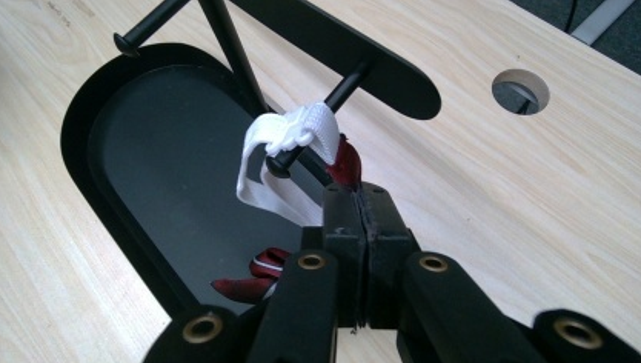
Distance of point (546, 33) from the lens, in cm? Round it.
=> Around 32 cm
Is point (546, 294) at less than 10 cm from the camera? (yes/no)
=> No
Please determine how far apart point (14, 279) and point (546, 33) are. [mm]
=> Around 516 mm
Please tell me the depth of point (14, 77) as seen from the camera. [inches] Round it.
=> Around 14 in
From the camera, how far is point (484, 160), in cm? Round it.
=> Around 28 cm
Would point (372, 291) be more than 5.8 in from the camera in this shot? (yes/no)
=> No
